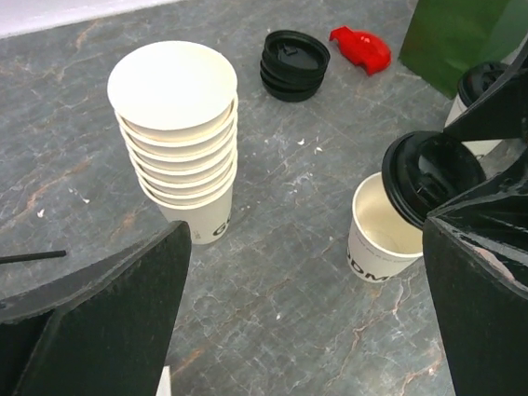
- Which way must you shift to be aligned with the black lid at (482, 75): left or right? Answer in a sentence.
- Compared with the jaws, the black lid at (482, 75) is off to the right.
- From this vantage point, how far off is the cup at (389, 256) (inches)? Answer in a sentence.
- The z-distance from the camera to the cup at (389, 256) is 13.8 inches.
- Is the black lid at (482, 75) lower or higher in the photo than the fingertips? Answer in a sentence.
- The black lid at (482, 75) is higher in the photo.
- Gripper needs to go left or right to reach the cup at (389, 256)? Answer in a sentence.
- The side of the gripper that the cup at (389, 256) is on is the right.
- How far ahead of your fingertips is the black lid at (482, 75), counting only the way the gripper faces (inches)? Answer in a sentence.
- For the fingertips to be even with the black lid at (482, 75), the arm must advance 12.1 inches.
